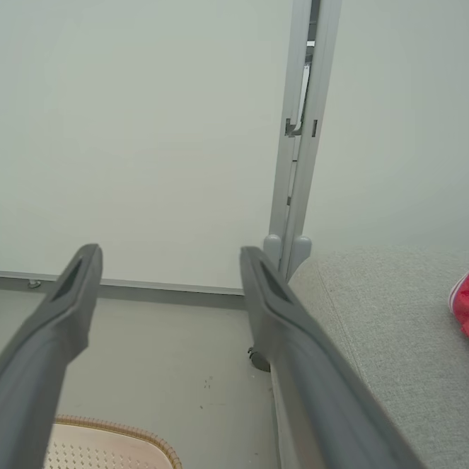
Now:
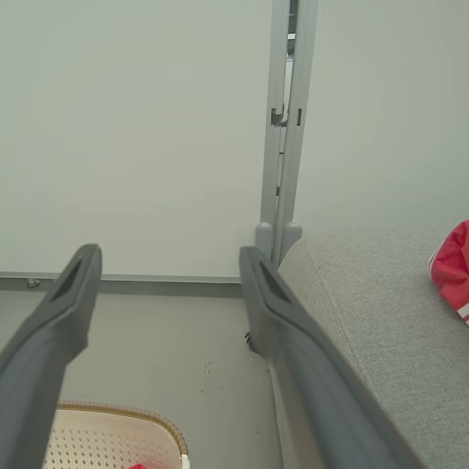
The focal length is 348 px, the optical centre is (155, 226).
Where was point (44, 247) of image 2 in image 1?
[46, 249]
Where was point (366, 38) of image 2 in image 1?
[389, 50]
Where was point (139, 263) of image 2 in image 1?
[142, 269]
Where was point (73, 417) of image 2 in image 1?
[67, 432]
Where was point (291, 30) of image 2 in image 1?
[310, 37]
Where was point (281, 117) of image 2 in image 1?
[294, 127]
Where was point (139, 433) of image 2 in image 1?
[134, 452]
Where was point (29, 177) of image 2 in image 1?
[34, 177]
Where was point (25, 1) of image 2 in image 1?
out of view
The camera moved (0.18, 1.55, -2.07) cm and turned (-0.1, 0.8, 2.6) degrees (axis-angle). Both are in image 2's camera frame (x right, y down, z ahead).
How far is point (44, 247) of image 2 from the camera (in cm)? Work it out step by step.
Match in image 1: (46, 249)
Lens distortion: small
Without the rotation = (46, 249) rotated by (0.1, -0.8, -2.6) degrees = (42, 254)
Disparity in y = 254 − 247 = 7 px, too small to triangulate
Estimated depth ≈ 96.9 cm
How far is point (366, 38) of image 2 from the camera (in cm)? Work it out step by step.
Match in image 1: (389, 50)
Lens distortion: too large to triangulate
Estimated depth ≈ 66.0 cm
